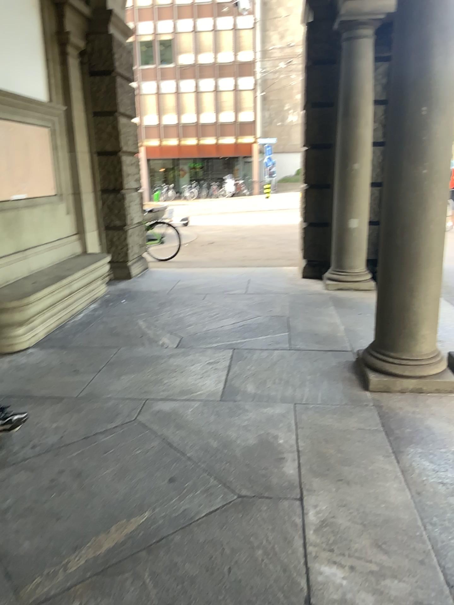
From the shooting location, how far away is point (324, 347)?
4242 mm

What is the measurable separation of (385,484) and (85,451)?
1.56 m

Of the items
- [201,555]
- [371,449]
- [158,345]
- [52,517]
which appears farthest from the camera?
[158,345]

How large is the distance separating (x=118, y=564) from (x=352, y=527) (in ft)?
3.17

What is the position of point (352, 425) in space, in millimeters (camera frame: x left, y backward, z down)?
(-744, -2971, 764)

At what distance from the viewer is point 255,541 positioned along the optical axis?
2061 mm

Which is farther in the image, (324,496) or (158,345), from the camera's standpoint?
(158,345)

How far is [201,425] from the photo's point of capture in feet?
9.83

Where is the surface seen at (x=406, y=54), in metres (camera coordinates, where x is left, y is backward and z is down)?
(-1.12, -3.12, -1.50)

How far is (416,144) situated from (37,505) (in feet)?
9.53

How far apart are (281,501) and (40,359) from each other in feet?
8.29

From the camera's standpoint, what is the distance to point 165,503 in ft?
7.54

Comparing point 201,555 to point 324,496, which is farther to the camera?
point 324,496

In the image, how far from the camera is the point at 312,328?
470cm

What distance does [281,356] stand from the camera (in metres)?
4.05

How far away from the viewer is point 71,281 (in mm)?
4988

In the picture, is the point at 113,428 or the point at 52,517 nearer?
the point at 52,517

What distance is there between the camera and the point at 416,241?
3254 mm

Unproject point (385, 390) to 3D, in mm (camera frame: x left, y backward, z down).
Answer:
(-1076, -3402, 635)

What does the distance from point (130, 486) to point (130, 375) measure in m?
1.37

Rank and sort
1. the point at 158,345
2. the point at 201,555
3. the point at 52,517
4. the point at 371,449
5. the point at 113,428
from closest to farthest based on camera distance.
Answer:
the point at 201,555
the point at 52,517
the point at 371,449
the point at 113,428
the point at 158,345

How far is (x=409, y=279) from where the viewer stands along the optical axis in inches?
131

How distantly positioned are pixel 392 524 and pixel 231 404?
4.39ft
